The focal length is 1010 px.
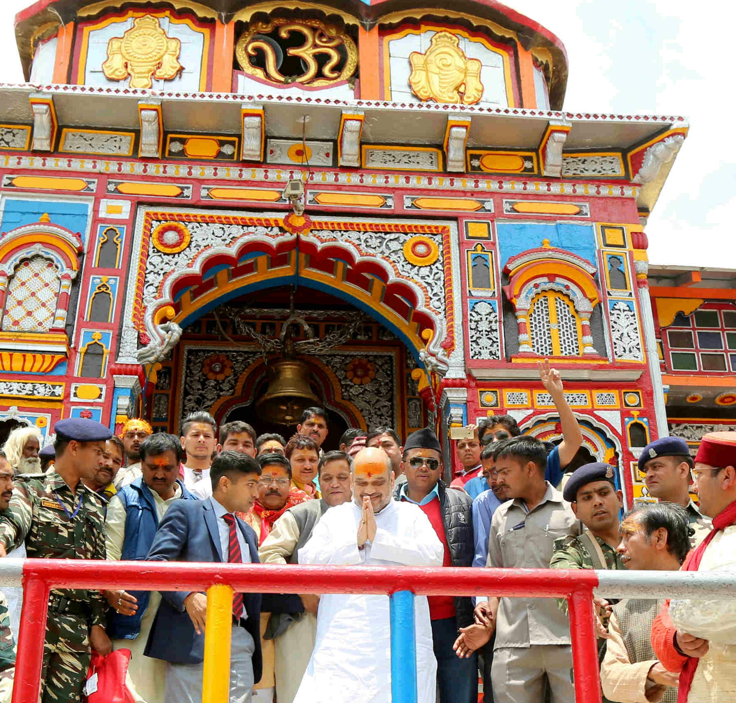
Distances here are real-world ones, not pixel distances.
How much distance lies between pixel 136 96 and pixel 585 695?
29.4ft

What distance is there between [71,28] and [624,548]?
378 inches

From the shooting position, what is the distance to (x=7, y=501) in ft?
14.2

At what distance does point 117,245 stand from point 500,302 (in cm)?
395

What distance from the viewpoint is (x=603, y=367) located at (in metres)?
10.1

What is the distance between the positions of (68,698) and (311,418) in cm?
356

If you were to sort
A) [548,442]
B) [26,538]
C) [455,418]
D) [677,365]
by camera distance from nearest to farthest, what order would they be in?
[26,538] < [548,442] < [455,418] < [677,365]

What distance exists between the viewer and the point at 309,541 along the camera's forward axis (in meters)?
4.50

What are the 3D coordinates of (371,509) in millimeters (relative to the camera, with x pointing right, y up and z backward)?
(12, -655, -4212)

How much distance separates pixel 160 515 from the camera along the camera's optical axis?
16.4 feet

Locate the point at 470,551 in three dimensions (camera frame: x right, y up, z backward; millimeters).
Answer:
(538, -1046, -5349)

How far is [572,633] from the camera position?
8.36 ft

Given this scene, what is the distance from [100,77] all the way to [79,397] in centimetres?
383

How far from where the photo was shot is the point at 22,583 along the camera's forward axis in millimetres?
2437

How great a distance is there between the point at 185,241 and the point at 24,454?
181 inches

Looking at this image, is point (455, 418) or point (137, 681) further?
point (455, 418)

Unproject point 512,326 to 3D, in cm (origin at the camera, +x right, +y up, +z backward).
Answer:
(147, 26, -1030)

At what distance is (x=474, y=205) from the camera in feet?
35.4

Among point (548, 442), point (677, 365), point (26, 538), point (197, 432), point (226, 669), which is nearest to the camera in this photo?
point (226, 669)

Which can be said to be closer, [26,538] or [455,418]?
[26,538]

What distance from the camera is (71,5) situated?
11391 millimetres

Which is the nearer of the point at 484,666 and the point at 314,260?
the point at 484,666

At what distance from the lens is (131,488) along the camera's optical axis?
4.95 metres
